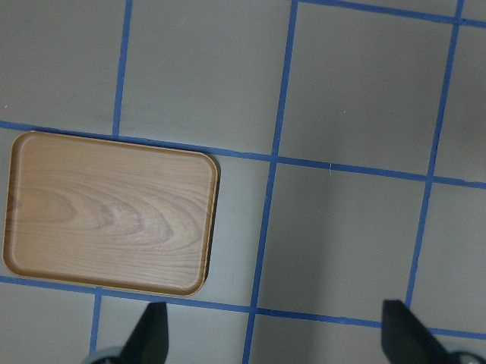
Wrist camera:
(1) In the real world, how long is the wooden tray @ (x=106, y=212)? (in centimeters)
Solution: about 31.6 cm
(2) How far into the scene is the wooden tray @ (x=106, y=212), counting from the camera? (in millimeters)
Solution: about 537 mm
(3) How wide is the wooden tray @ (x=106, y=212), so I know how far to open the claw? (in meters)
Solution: about 0.224 m
